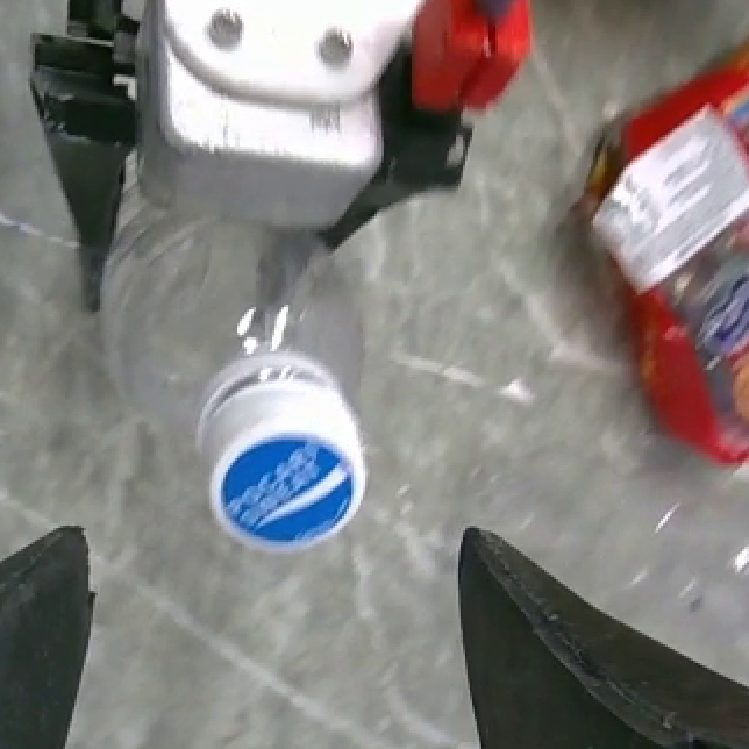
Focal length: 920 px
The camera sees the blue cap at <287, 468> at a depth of 16.6 cm.
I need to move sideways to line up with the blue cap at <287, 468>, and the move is 0.2 cm to the right.
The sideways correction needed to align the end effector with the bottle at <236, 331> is 1.0 cm to the left.
